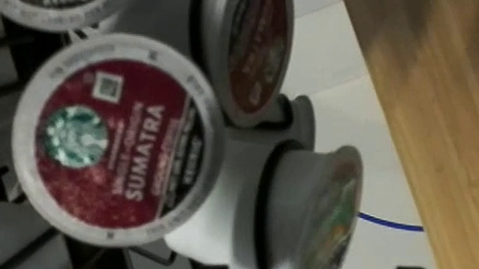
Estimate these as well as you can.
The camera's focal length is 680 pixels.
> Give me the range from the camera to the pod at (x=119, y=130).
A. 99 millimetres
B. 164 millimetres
B
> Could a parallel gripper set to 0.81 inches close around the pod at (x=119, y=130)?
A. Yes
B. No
B
